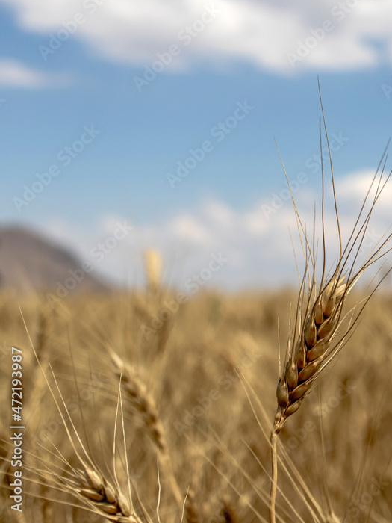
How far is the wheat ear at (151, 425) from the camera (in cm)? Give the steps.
Endpoints: (108, 348), (182, 502)
Real size: about 8.5 cm
Size in the image = sqrt((182 - 108)^2 + (502 - 348)^2) = 171 px
Focal length: about 1920 px
Depth = focal length * real size / size in the image = 1920 * 8.5 / 171 = 95.4 cm
